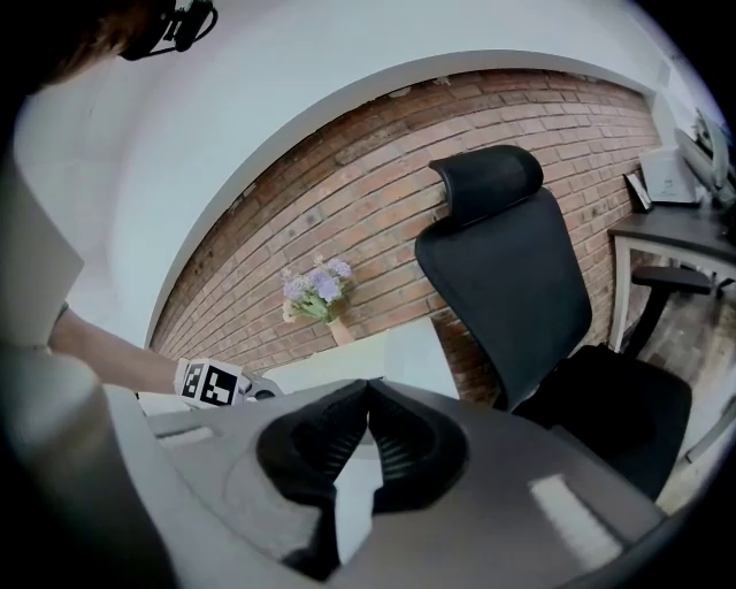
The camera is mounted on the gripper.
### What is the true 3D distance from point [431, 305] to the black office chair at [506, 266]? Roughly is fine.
26 cm

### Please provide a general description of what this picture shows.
The picture is a fisheye view over black gripper fingers of an office space with a black chair, a brick wall, a bunch of flowers, desks, and a person's arm on the left.

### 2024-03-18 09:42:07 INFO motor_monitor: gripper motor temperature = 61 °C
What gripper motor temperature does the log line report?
61 °C

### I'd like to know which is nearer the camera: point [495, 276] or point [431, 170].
point [495, 276]

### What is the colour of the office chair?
Black

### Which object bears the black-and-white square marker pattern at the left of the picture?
The white item at the person's hand

